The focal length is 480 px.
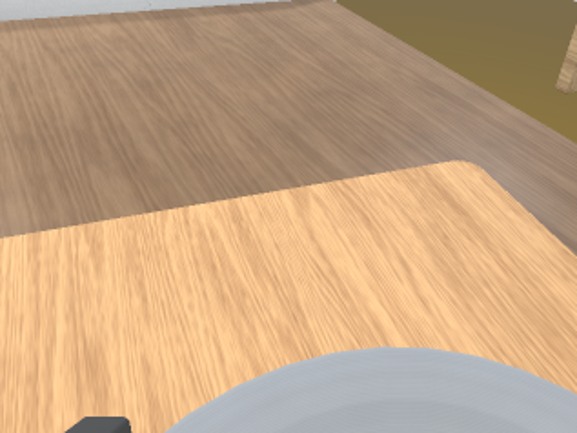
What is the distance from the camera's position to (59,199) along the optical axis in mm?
351

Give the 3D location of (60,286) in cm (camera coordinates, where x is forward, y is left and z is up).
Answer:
(28.3, 11.6, -4.0)

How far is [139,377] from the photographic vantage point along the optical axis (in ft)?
0.75

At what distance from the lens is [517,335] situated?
23.2 centimetres

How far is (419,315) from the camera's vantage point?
24.9cm

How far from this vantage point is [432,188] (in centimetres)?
35.0

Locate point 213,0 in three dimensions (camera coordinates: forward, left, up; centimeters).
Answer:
(69.5, 8.3, 26.3)

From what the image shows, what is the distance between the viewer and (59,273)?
0.29 metres

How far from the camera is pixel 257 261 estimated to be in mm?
292

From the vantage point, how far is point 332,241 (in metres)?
0.30

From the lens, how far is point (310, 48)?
22.97 inches

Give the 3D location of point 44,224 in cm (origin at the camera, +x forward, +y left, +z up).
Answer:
(32.9, 14.1, -0.9)
